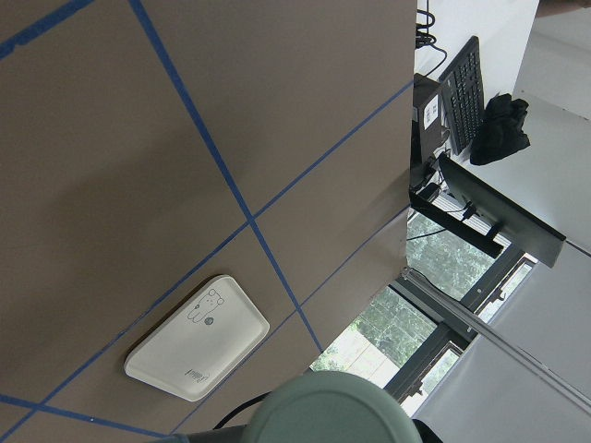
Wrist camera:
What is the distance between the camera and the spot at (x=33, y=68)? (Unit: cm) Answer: Around 35.6 centimeters.
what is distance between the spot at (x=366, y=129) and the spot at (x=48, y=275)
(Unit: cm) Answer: Around 54.8 centimeters.
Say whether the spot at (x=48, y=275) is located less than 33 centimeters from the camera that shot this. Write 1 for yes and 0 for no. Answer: 0
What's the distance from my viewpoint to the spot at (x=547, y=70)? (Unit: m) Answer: Around 2.196 meters.
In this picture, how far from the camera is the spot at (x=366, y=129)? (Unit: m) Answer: Around 0.772 meters.
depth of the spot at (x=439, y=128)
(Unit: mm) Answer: Around 1092 millimeters.
